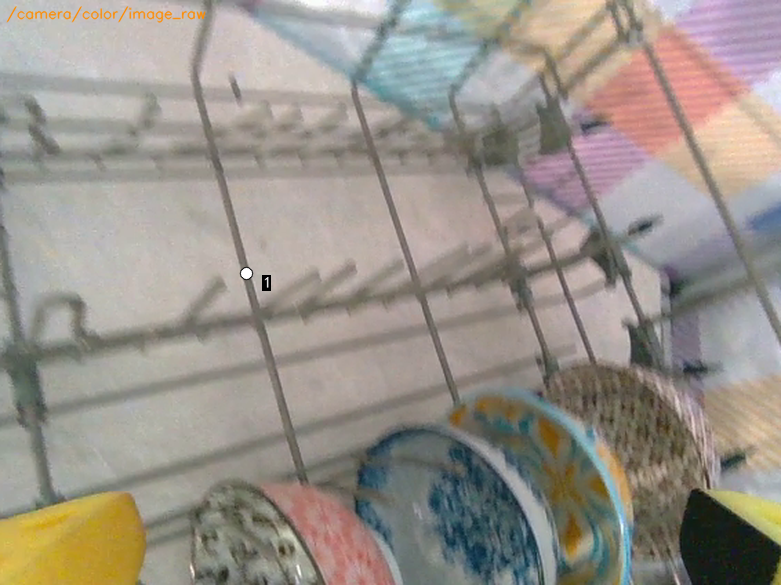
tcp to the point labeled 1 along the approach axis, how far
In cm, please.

about 22.7 cm

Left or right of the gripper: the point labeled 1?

left

